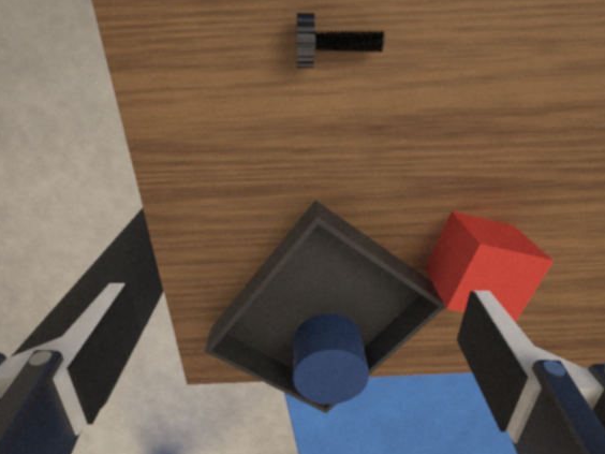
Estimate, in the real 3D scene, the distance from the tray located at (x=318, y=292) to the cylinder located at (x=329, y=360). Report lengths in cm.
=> 5.5 cm
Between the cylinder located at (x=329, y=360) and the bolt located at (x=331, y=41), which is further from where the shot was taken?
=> the cylinder
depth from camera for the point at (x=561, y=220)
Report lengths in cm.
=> 30.2 cm
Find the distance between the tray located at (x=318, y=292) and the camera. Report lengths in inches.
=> 12.8 in
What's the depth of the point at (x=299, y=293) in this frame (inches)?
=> 12.8 in
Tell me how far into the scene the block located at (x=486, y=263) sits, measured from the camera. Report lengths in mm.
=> 256 mm
